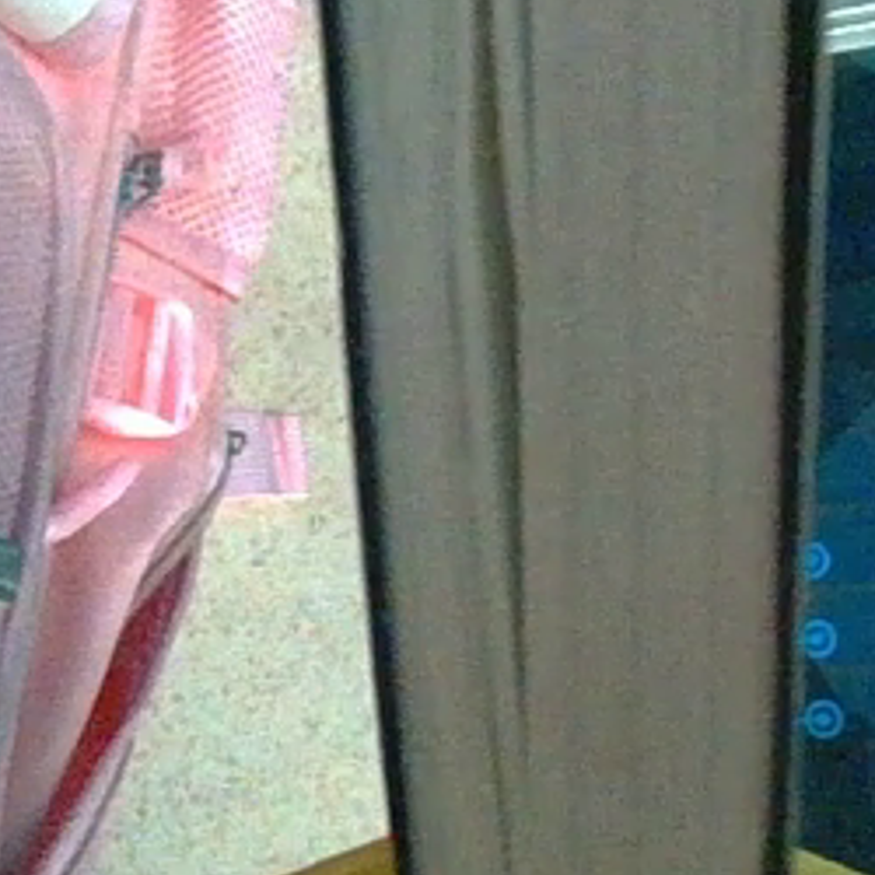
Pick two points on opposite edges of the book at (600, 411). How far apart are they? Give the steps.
Physical size ≈ 1.7 cm
Endpoints: (358, 411), (803, 411)
Apparent size = 803 - 358 = 445 px
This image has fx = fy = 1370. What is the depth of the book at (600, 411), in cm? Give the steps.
Distance from the camera = focal length × physical size / apparent size = 1370 × 1.7 / 445 = 5.2 cm
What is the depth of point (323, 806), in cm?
42.3
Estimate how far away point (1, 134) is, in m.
0.21
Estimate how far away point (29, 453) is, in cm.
20.7
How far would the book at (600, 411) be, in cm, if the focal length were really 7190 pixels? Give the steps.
Distance from the camera = focal length × physical size / apparent size = 7190 × 1.7 / 445 = 27.5 cm
